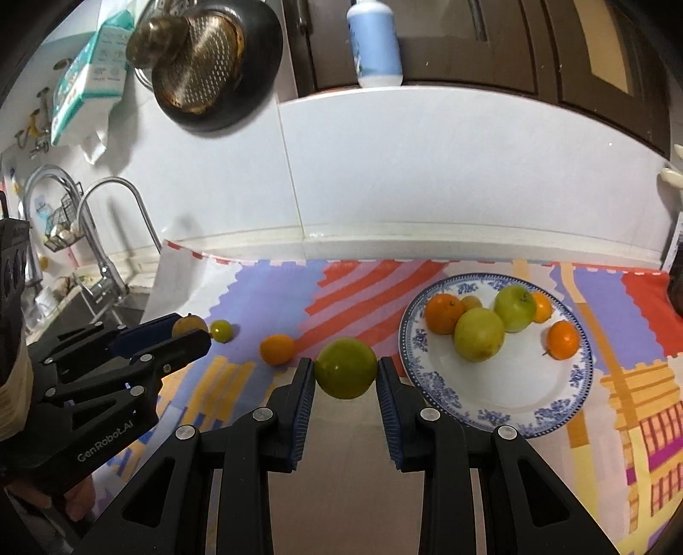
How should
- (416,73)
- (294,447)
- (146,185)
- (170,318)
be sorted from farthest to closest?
(146,185) > (416,73) > (170,318) > (294,447)

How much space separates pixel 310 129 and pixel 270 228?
0.556ft

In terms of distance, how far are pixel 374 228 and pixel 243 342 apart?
0.755 feet

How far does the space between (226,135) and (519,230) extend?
44.5cm

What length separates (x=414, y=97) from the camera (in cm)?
23.7

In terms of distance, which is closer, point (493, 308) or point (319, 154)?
point (493, 308)

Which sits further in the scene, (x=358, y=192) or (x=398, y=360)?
(x=358, y=192)

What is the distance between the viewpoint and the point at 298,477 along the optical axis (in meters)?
0.164

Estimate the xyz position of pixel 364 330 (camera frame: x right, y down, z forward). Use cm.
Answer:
(2.1, 4.0, 28.2)

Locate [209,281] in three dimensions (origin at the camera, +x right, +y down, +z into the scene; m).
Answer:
(-0.233, -0.022, 0.409)

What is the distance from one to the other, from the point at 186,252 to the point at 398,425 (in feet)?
1.415

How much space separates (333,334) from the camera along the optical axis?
0.932 ft

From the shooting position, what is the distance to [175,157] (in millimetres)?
335

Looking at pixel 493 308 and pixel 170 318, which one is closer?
pixel 170 318

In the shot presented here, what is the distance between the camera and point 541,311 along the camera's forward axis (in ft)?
0.759

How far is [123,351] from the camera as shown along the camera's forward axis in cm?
11.6

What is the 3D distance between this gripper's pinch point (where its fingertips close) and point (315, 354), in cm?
14.1

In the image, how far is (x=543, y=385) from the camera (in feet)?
0.600

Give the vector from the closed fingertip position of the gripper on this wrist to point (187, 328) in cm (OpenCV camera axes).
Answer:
(-10.2, -1.4, 1.7)

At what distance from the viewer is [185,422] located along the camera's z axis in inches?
8.10

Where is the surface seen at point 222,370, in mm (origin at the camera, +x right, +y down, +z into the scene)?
(-134, 84, 258)

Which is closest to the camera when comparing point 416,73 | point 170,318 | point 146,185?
point 170,318

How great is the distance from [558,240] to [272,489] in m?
0.459

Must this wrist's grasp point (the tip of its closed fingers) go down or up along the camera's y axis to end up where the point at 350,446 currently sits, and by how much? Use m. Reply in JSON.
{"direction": "down", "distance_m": 0.083}

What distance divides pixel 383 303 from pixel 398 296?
0.021 m

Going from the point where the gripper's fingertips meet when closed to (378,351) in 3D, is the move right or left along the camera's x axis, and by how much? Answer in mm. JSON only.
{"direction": "right", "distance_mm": 32}

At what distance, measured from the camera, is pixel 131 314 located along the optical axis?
1.361 ft
